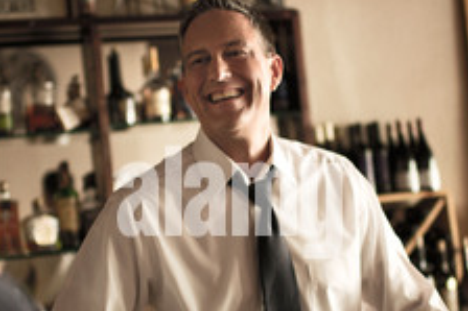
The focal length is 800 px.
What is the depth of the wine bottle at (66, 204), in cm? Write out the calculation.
Edges: (64, 161), (68, 248)
True size: about 38.1 cm
Apparent size = sqrt((68 - 64)^2 + (248 - 161)^2) = 87 px
Depth = focal length * true size / apparent size = 800 * 38.1 / 87 = 350.3 cm
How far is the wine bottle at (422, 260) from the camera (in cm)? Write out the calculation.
Edges: (419, 238), (433, 284)
True size: about 23.0 cm
Apparent size = sqrt((433 - 419)^2 + (284 - 238)^2) = 48 px
Depth = focal length * true size / apparent size = 800 * 23.0 / 48 = 383.3 cm
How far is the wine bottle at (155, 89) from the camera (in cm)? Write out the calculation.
Edges: (156, 45), (155, 123)
True size: about 34.2 cm
Apparent size = sqrt((156 - 155)^2 + (123 - 45)^2) = 78 px
Depth = focal length * true size / apparent size = 800 * 34.2 / 78 = 350.8 cm
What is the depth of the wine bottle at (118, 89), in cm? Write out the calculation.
Edges: (114, 48), (123, 129)
True size: about 36.1 cm
Apparent size = sqrt((123 - 114)^2 + (129 - 48)^2) = 81 px
Depth = focal length * true size / apparent size = 800 * 36.1 / 81 = 356.5 cm
